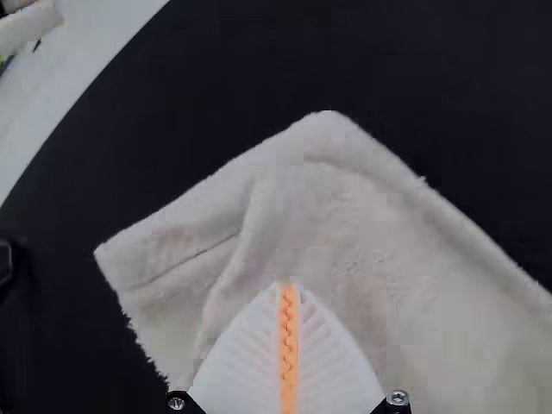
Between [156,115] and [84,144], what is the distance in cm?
8.4

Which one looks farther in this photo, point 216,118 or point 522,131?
point 216,118

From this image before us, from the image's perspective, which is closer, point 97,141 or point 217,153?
point 217,153

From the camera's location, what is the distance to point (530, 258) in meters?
0.14

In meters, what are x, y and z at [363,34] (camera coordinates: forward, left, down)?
(0.229, -0.042, -0.096)

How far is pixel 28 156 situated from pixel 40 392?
260mm

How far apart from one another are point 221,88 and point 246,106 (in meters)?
0.03

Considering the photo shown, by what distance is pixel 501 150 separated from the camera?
16.3 centimetres

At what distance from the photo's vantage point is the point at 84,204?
298mm

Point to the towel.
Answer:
(372, 234)

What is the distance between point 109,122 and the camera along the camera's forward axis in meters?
0.33

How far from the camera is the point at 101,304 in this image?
0.795 feet

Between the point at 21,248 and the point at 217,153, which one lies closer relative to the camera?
the point at 217,153

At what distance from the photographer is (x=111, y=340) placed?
22.5 cm

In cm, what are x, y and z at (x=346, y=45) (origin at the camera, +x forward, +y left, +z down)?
(23.1, -3.3, -9.0)

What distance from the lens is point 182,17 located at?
0.35m

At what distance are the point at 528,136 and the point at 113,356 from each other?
21.7cm

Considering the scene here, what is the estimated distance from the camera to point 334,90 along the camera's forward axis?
0.720ft
